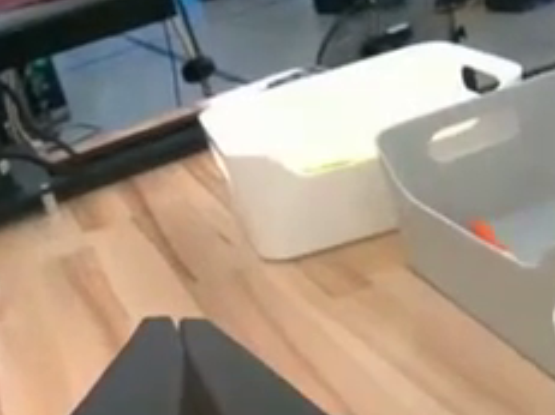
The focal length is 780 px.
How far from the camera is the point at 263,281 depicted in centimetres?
51.2

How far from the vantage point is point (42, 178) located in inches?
28.79

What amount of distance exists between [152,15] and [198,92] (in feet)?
1.290

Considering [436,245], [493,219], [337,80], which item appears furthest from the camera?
[337,80]

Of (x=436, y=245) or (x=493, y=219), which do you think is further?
(x=493, y=219)

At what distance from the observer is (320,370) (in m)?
0.412

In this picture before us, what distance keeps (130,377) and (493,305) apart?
1.111 feet

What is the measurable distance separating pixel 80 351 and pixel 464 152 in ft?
0.862

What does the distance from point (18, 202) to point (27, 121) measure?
0.146 meters

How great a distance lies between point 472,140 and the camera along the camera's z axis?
1.648 feet

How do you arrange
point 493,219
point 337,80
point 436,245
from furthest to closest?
point 337,80 → point 493,219 → point 436,245

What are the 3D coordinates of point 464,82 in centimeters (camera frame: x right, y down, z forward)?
(13.0, -9.0, 60.9)

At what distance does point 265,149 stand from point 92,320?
0.651ft

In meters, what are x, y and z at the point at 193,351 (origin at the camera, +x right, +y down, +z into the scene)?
(-0.010, 0.017, 0.092)

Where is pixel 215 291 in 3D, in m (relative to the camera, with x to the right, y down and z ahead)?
(-0.042, 0.055, 0.511)

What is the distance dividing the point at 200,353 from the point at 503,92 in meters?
0.440

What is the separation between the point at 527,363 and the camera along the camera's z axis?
1.284 feet

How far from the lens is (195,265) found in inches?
21.79

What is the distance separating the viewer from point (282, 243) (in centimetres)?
52.4

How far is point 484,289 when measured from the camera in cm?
40.4

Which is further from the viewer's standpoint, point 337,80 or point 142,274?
point 337,80

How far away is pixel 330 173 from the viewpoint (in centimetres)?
50.8
